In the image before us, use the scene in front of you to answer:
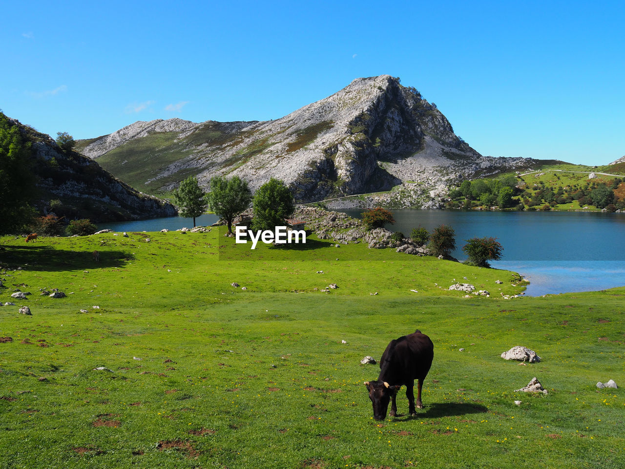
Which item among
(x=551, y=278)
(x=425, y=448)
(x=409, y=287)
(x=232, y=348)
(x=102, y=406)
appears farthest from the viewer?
(x=551, y=278)

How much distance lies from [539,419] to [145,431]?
1599 centimetres

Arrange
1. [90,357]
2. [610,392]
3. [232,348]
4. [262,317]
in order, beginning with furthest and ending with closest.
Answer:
[262,317], [232,348], [90,357], [610,392]

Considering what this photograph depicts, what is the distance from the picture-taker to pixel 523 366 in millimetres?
23688

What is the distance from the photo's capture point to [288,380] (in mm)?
20125

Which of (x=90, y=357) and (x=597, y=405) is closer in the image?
(x=597, y=405)

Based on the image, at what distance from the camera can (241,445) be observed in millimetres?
12000

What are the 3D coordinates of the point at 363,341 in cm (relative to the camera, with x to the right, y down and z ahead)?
(457, 970, 3088)

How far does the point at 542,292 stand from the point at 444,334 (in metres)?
39.1

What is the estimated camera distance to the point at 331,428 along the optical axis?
13508 millimetres

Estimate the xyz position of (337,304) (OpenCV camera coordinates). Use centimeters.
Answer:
(344, 960, 4672)

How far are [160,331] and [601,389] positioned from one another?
1262 inches

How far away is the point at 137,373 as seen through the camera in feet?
63.7

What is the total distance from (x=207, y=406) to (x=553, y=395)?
17.0 meters

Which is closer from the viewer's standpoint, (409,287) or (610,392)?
(610,392)

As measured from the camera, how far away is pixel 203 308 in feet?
143

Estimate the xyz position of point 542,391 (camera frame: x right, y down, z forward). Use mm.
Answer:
(11996, 8171, 17812)

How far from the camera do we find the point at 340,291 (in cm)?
5678

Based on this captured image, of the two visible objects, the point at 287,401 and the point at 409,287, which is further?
the point at 409,287

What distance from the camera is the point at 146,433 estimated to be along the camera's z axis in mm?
12305

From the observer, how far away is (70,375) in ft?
57.4

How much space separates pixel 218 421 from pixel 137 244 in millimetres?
70025

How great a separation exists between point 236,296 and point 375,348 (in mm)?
26838
